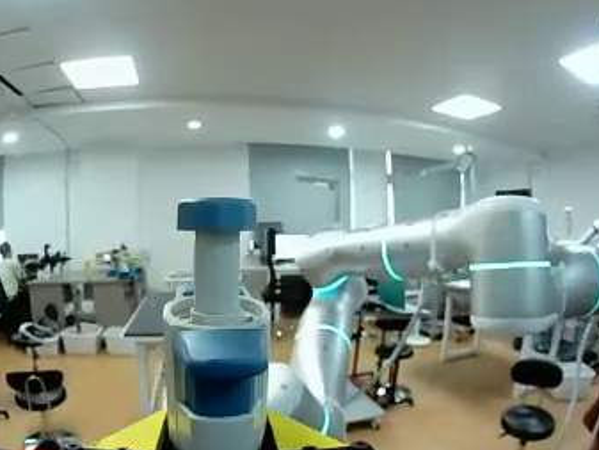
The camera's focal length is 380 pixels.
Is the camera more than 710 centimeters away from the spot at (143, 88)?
no
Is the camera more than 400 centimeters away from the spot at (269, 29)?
no
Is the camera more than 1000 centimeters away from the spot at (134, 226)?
no
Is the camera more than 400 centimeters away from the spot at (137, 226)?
yes
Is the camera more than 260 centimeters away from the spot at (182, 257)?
yes
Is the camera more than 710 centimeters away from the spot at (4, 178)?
no
